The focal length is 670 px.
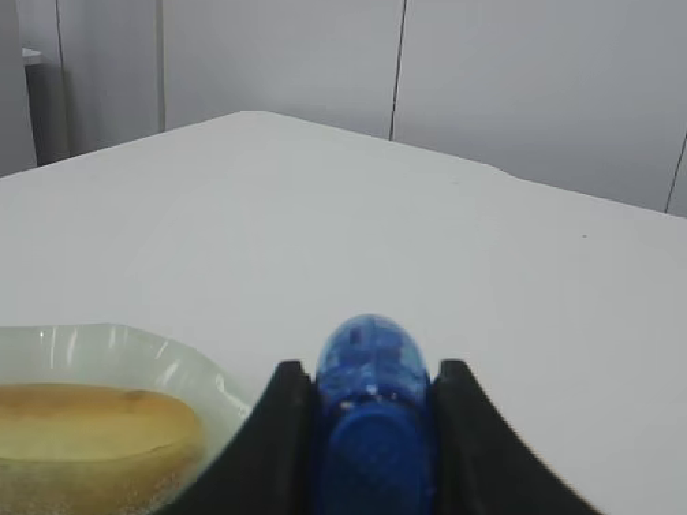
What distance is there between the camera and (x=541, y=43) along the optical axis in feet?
2.792

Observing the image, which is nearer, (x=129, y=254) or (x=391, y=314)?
(x=391, y=314)

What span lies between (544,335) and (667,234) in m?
0.292

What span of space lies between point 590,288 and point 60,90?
50.81 inches

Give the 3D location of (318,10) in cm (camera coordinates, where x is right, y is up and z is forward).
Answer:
(-3.7, 37.2, 100.3)

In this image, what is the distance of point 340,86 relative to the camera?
3.379ft

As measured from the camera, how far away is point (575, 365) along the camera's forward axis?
489 mm

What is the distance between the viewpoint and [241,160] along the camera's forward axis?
870 mm

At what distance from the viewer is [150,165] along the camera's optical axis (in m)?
0.834

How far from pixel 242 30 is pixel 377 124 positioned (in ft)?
0.933

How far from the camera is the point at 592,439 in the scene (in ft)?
1.373

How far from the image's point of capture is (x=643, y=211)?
2.567 feet

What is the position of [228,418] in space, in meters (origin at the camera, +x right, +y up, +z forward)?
(-0.060, -0.084, 0.358)

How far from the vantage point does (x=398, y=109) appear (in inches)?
39.14

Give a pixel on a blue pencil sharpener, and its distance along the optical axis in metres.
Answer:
(368, 462), 0.097 metres

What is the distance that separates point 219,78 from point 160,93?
15.5 centimetres

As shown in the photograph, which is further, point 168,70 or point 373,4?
point 168,70

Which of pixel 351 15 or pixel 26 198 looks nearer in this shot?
pixel 26 198
